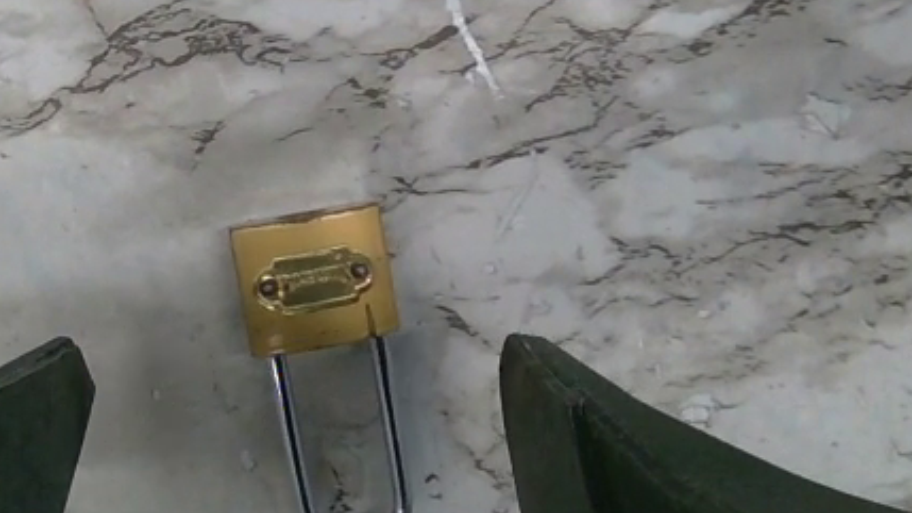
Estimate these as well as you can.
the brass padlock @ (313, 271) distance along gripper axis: 19 mm
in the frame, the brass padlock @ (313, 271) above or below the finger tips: above
